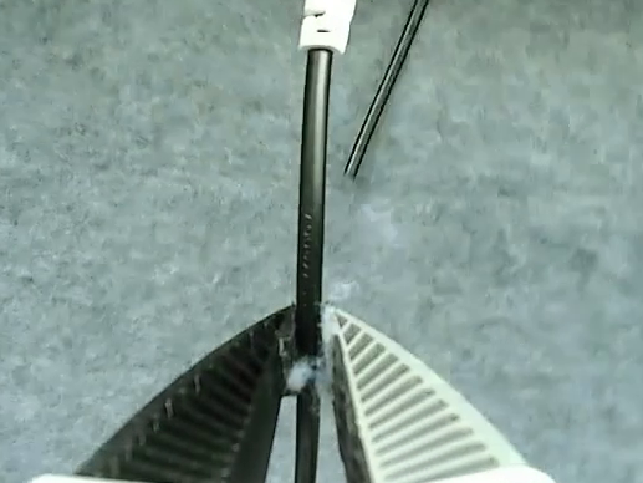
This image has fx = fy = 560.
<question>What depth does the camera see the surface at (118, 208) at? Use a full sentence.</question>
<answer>The surface at (118, 208) appears at a camera distance of 248 mm.</answer>
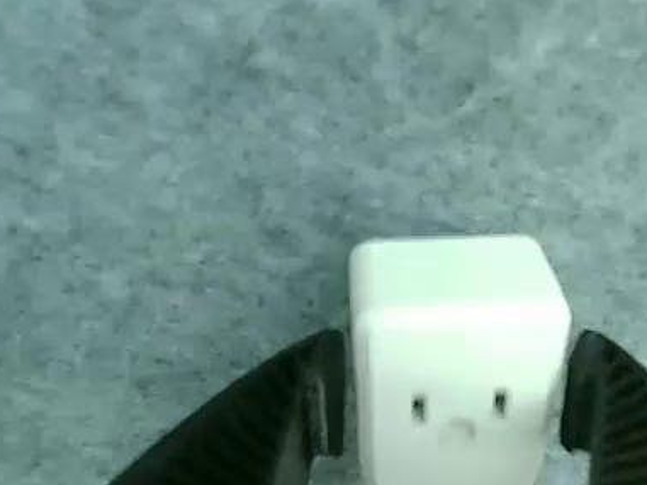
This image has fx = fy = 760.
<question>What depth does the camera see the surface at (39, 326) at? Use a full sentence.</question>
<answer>The surface at (39, 326) appears at a camera distance of 157 mm.</answer>
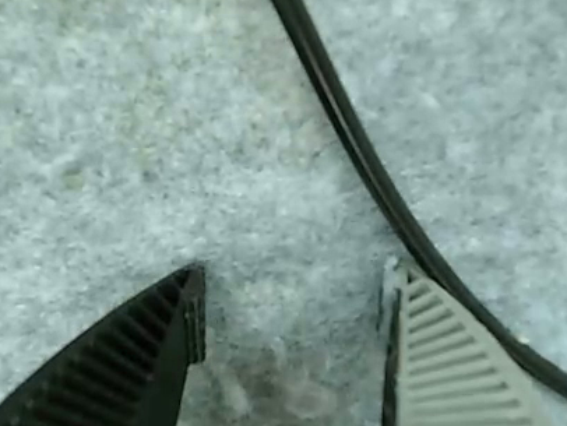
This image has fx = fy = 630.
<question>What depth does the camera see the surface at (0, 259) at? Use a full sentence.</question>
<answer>The surface at (0, 259) appears at a camera distance of 118 mm.</answer>
